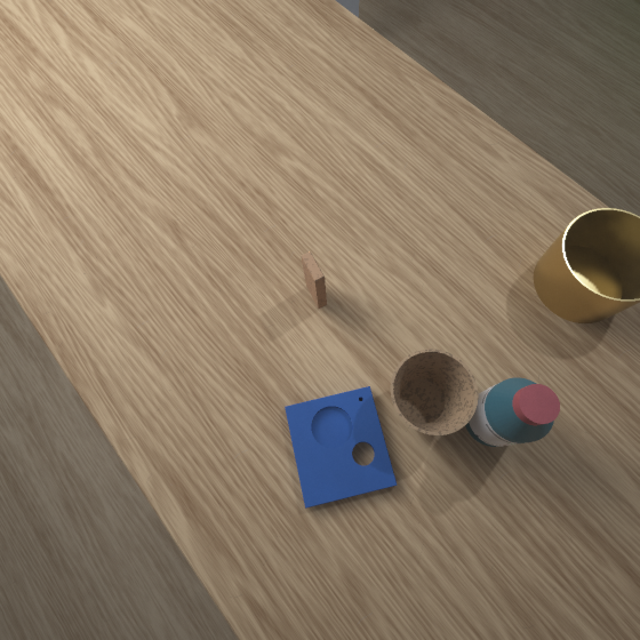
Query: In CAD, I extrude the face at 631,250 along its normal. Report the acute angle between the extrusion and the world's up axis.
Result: 88 degrees
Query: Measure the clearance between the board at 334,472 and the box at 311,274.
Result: 3.8 inches
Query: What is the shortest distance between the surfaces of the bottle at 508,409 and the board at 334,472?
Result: 3.2 inches
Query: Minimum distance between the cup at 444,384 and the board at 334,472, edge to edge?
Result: 0.8 inches
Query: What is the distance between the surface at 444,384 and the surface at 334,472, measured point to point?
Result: 5.4 inches
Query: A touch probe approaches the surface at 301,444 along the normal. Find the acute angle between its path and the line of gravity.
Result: 0 degrees
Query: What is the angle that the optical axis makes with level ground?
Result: 71 degrees
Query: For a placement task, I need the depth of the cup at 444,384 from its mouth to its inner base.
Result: 2.2 inches
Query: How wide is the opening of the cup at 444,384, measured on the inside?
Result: 2.8 inches
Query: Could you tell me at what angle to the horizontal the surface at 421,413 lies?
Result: 0 degrees
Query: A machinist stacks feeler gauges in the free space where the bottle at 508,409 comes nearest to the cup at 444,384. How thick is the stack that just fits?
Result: 0.2 inches
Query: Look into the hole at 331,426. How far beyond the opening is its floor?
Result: 0.2 inches
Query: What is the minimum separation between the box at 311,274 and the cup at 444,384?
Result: 4.1 inches
